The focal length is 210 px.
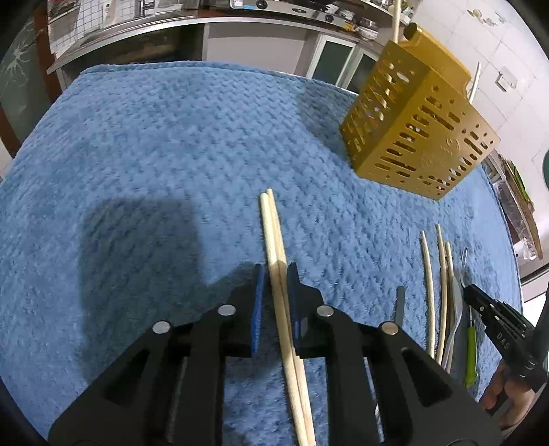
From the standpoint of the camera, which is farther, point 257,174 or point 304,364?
point 257,174

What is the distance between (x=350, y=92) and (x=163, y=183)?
308 mm

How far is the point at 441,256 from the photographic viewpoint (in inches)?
6.90

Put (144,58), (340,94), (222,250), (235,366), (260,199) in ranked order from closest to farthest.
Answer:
(235,366), (222,250), (260,199), (340,94), (144,58)

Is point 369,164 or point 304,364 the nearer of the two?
point 304,364

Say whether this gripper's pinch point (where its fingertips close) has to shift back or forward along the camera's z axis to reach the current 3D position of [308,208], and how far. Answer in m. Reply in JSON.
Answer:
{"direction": "forward", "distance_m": 0.031}

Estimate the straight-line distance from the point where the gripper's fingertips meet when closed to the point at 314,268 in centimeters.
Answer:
2.9

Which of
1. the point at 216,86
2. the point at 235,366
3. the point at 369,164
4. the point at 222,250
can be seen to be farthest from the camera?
the point at 216,86

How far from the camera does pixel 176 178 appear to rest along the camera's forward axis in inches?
5.78

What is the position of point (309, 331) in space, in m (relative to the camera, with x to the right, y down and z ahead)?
(0.013, 0.043, 0.072)

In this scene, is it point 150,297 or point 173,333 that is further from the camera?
point 150,297

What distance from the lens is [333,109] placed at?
0.791 ft

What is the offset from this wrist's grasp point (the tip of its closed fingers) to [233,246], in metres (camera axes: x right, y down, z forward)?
(-0.026, -0.017, 0.004)

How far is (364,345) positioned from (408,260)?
0.133 metres

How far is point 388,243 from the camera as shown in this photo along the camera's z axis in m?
0.165

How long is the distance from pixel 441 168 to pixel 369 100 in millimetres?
105

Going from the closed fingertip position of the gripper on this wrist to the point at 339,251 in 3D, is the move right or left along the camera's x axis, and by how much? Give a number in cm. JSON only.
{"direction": "right", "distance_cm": 4.8}

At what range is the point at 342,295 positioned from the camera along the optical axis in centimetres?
13.4

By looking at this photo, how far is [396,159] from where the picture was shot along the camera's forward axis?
0.169 m

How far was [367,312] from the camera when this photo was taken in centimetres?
13.3

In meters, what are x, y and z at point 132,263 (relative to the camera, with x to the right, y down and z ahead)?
(-0.090, 0.028, 0.112)

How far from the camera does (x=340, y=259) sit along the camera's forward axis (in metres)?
0.147

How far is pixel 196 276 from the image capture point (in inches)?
4.72

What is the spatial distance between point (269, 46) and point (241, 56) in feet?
0.509

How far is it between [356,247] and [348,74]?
4.443ft

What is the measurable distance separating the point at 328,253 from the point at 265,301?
2.24 inches

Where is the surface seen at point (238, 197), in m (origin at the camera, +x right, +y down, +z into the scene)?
(-0.026, -0.015, 0.152)
